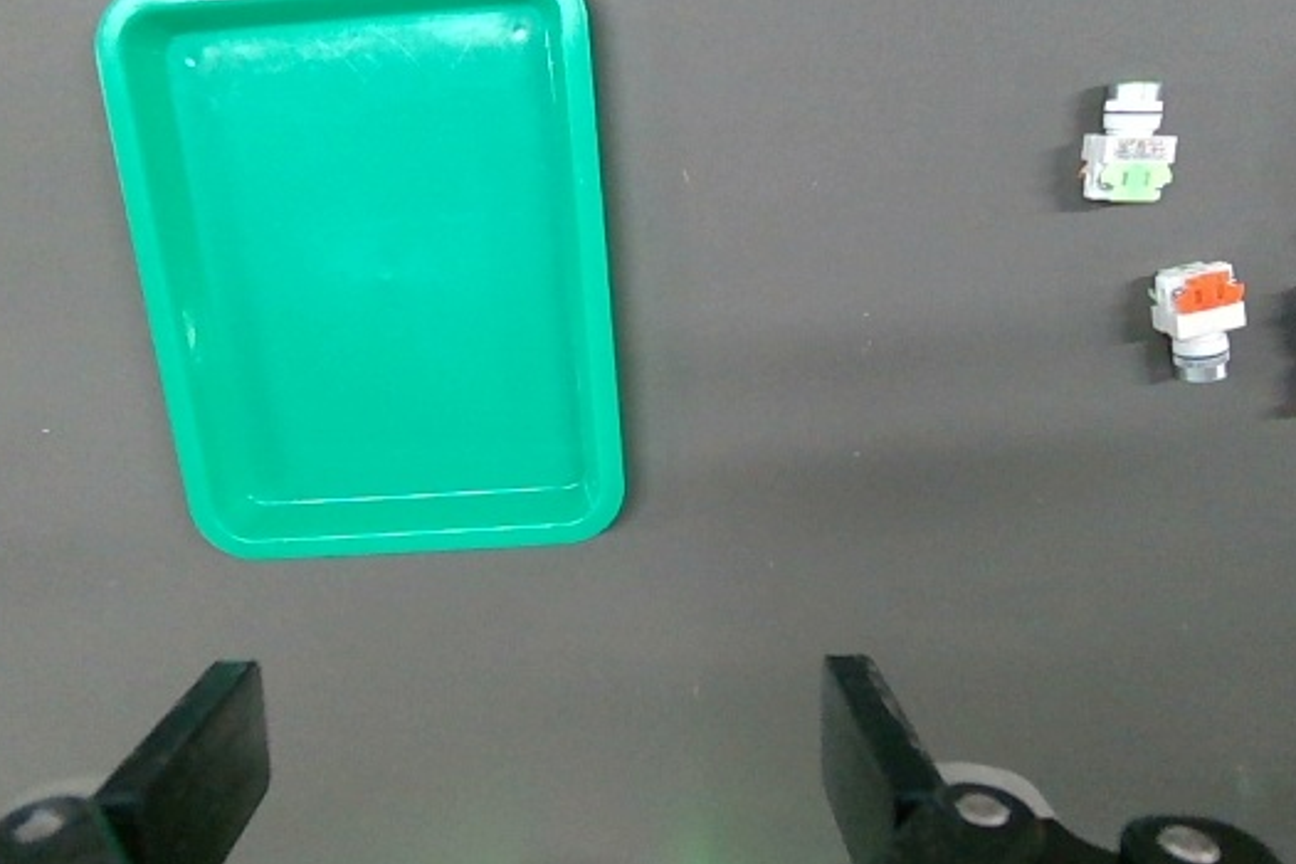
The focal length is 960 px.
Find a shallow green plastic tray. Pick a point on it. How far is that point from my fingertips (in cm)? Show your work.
Where the fingertips would meet: at (547, 722), depth ≈ 16.4 cm
Shallow green plastic tray: at (356, 146), depth ≈ 54.5 cm
Forward = object depth − fingertip depth = 54.5 − 16.4 = 38.1 cm
Right of the fingertips ≈ -13.3 cm
Down from the fingertips ≈ -18.5 cm
Straight-line distance = √(forward² + right² + down²) = √(38.1² + (-13.3)² + (-18.5)²) = 44.4 cm
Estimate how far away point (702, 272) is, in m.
0.559
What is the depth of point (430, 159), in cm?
54.5
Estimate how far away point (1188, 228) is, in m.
0.540
